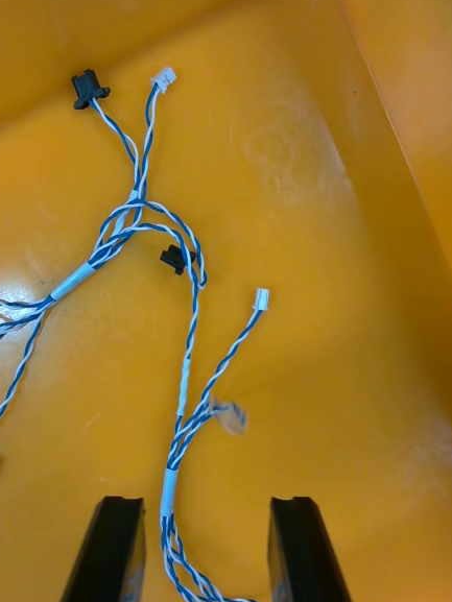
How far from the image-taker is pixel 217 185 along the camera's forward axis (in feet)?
0.522

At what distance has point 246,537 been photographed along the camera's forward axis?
6.80 inches

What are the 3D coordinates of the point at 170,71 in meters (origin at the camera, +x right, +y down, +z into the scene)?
(-0.020, -0.083, 0.150)

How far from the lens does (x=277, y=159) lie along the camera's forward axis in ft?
0.523

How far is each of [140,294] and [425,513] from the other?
0.497 ft

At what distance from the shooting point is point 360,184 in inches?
6.37

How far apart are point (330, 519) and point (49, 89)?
20.5 centimetres

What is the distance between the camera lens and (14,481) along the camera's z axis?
16.6cm

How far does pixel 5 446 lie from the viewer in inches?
6.46

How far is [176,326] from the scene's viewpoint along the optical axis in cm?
16.3

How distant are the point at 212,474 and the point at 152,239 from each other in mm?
99

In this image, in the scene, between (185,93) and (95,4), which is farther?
(185,93)

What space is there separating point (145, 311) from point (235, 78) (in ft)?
0.311

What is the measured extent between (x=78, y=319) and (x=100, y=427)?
45 mm

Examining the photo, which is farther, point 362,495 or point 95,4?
point 362,495

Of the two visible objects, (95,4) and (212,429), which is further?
(212,429)

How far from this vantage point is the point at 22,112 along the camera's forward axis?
152 millimetres

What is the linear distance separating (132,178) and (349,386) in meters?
0.119

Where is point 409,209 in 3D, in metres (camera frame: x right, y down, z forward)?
(0.071, -0.036, 0.164)

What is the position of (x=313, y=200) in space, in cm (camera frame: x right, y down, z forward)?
(3.4, -3.9, 16.1)

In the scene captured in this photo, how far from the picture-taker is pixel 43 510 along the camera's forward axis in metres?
0.167
